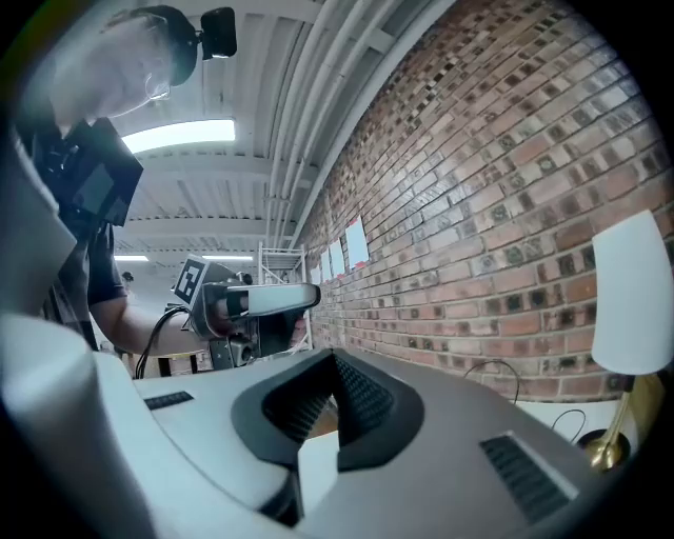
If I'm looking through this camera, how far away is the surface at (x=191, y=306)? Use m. I'd estimate 0.135 meters.
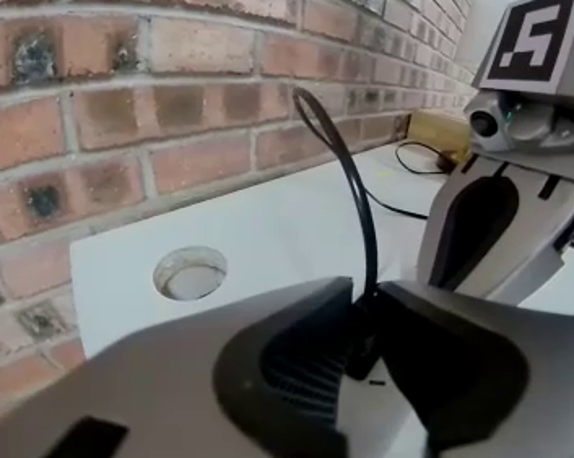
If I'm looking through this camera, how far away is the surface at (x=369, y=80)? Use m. I'd estimate 0.366 meters.
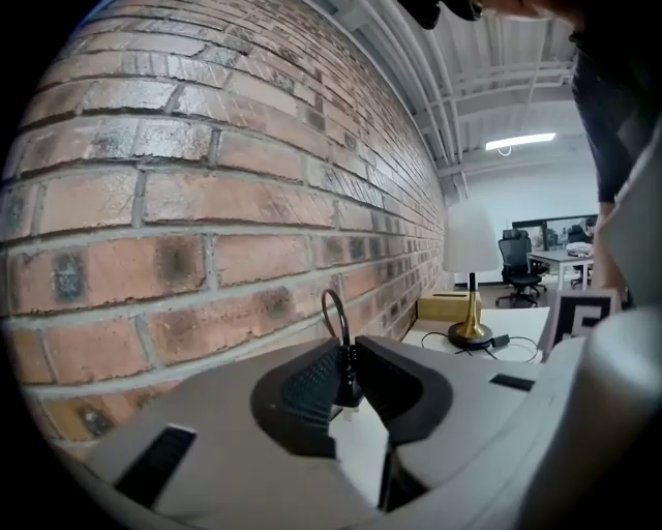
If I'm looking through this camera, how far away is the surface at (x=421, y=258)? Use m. I'd estimate 0.670 meters.
